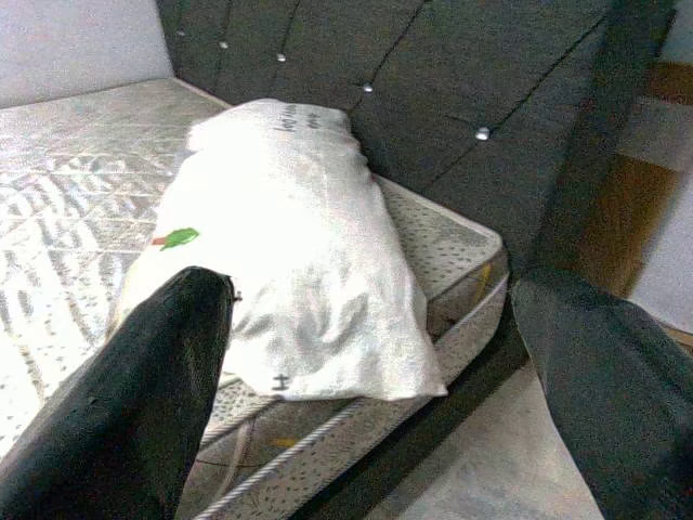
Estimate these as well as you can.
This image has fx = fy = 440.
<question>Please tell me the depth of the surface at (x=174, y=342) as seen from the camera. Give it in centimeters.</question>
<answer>7.0 cm</answer>
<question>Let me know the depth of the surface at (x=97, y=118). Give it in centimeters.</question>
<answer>116.6 cm</answer>
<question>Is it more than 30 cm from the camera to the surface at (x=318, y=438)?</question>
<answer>yes</answer>
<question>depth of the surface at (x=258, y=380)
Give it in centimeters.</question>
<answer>48.2 cm</answer>
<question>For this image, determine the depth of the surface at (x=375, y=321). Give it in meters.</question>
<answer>0.482 m</answer>
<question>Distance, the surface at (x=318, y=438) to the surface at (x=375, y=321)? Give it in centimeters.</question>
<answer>16.3 cm</answer>
